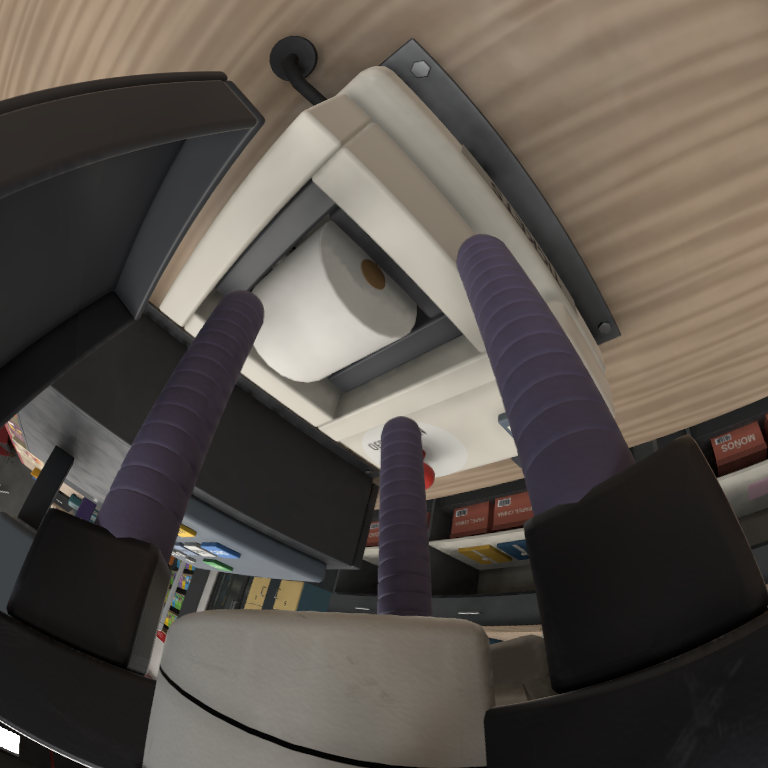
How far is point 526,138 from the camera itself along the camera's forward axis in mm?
161

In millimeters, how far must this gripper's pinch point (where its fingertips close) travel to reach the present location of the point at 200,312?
103

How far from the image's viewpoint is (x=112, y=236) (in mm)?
118

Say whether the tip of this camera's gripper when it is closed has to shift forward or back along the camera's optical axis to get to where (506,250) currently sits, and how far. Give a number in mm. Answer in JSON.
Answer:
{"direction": "back", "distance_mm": 40}

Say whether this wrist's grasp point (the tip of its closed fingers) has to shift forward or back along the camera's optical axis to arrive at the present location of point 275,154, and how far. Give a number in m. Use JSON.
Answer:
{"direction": "back", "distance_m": 0.026}

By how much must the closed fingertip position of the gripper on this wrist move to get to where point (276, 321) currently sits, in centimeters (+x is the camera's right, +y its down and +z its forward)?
(-4.2, -0.8, 2.2)

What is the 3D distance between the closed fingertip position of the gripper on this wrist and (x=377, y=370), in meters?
0.077

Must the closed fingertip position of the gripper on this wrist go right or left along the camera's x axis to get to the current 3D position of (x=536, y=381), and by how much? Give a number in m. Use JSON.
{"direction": "right", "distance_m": 0.028}

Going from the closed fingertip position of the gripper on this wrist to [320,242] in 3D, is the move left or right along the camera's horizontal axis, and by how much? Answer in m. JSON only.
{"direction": "left", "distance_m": 0.021}

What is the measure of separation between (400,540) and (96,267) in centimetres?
15.8

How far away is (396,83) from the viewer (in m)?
0.128

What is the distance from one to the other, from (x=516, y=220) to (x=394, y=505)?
0.455 ft

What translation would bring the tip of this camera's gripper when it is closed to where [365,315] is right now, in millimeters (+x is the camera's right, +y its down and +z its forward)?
(-4, -8, 10)

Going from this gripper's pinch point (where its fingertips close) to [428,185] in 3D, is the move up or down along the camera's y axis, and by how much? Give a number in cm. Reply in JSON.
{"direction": "up", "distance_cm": 6.4}

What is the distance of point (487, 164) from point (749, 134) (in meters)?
0.155

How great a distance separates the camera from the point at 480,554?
2.169m

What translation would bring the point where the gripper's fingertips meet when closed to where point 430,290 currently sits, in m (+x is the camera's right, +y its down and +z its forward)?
(0.021, -0.017, 0.006)

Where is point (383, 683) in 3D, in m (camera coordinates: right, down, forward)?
(0.000, 0.030, 0.031)

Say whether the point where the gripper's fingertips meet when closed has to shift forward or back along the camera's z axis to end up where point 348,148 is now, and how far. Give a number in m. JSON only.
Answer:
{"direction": "back", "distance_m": 0.029}

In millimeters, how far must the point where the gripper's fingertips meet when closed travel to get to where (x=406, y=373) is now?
65
